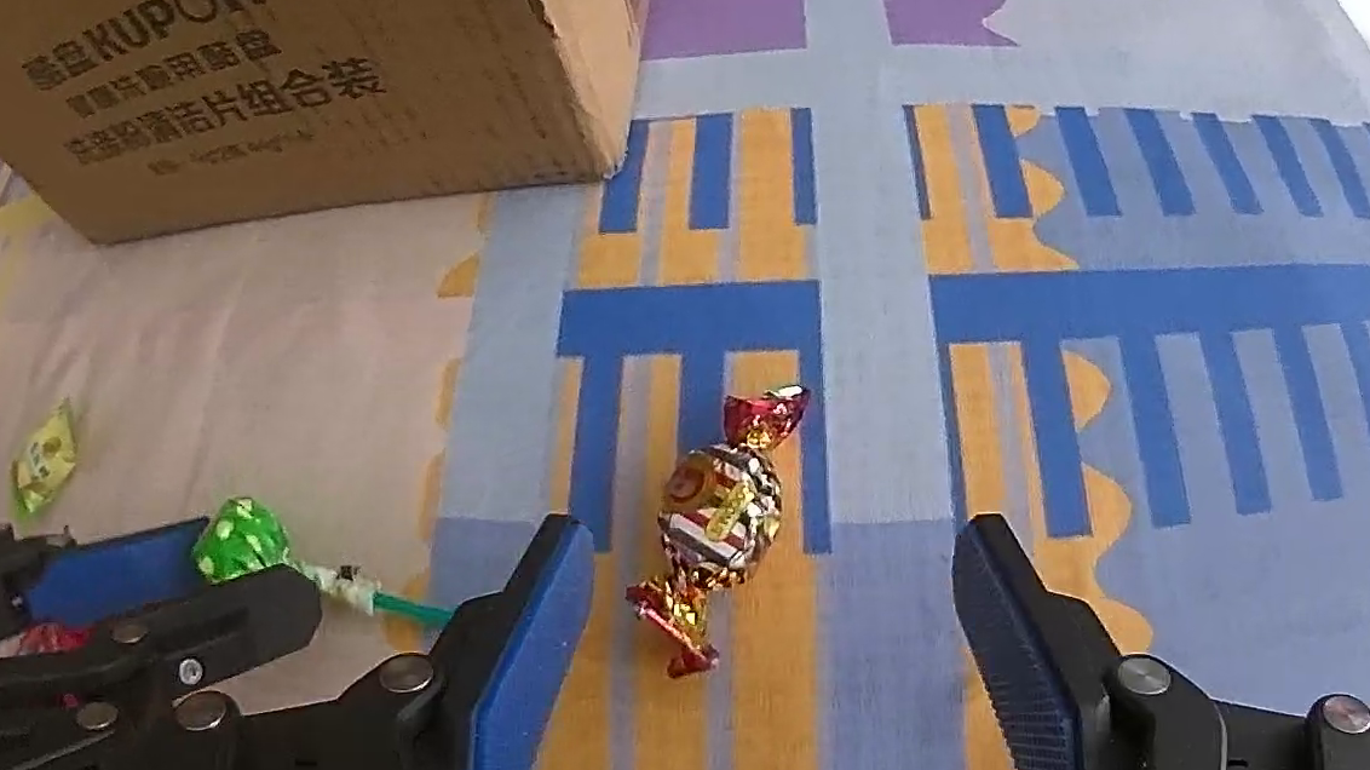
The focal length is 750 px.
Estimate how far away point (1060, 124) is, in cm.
19.1
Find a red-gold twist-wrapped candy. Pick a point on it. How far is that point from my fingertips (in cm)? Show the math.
Where the fingertips would meet: pixel (780, 531), depth: about 12.9 cm
Red-gold twist-wrapped candy: pixel (719, 507), depth: about 13.2 cm
Ahead = object depth - fingertip depth = 13.2 - 12.9 = 0.3 cm
Right of the fingertips: about -1.1 cm
Down from the fingertips: about -0.4 cm
Distance = sqrt(ahead^2 + right^2 + down^2) = sqrt(0.3^2 + (-1.1)^2 + (-0.4)^2) = 1.2 cm
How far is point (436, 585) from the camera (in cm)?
14.5
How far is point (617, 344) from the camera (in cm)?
17.0
